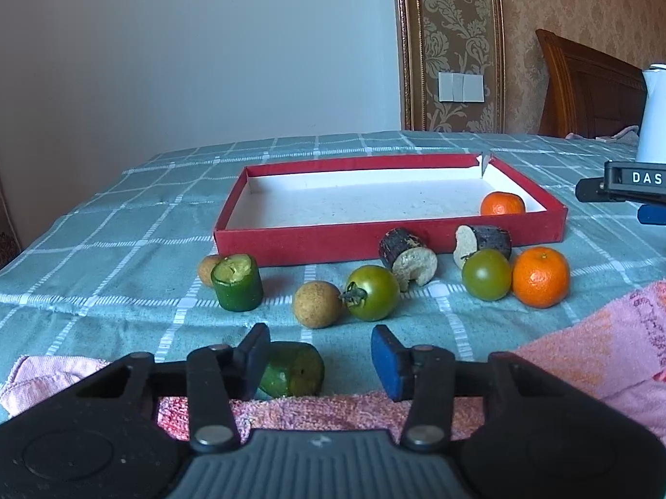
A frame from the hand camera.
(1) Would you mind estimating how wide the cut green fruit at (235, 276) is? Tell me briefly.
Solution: The width of the cut green fruit at (235, 276) is 32mm.
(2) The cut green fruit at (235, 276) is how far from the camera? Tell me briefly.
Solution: In camera coordinates, the cut green fruit at (235, 276) has a depth of 231mm.
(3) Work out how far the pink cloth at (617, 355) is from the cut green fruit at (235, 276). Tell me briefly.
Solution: distance from the pink cloth at (617, 355) to the cut green fruit at (235, 276) is roughly 238mm
